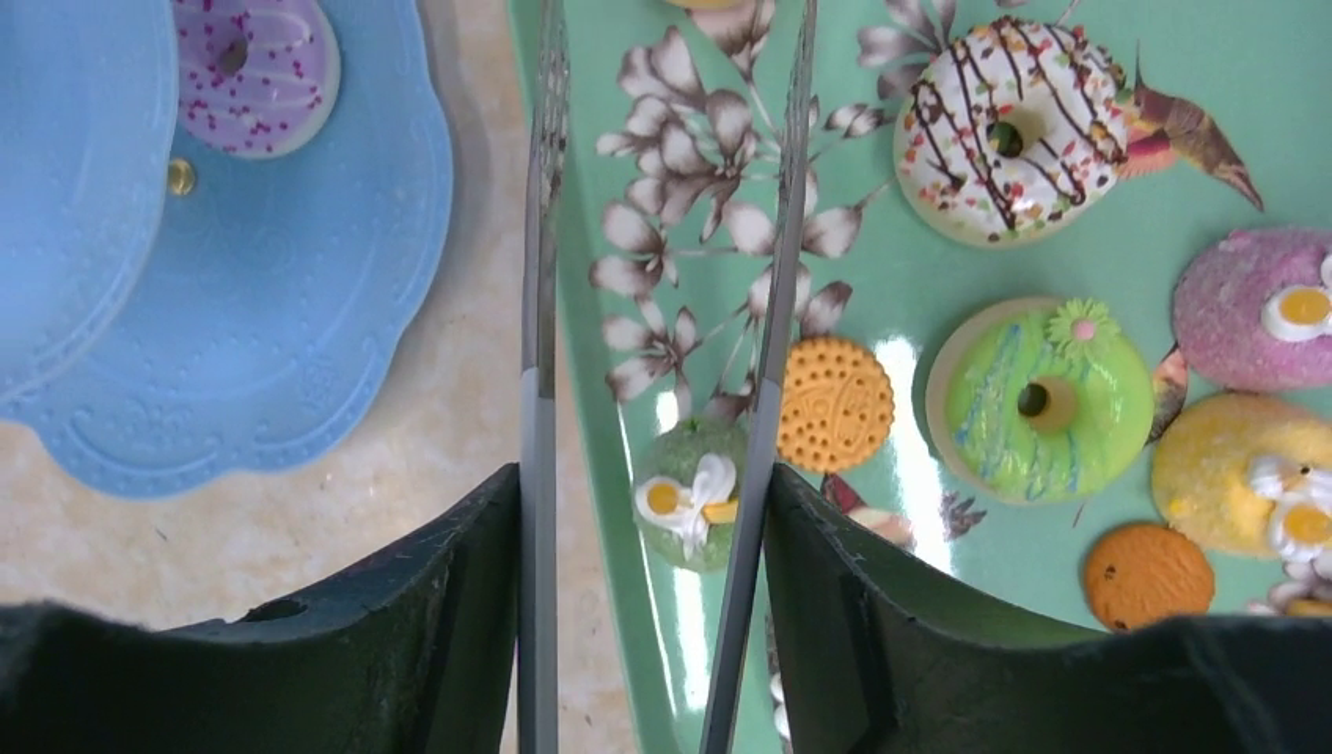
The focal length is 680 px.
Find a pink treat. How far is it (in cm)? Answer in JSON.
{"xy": [1265, 259], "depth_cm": 20.8}
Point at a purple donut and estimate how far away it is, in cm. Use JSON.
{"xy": [261, 63], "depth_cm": 23.8}
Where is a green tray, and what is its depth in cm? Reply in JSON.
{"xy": [899, 283], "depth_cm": 24.5}
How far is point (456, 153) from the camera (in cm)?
26.8
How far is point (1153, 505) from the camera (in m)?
0.24
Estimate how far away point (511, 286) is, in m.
0.27
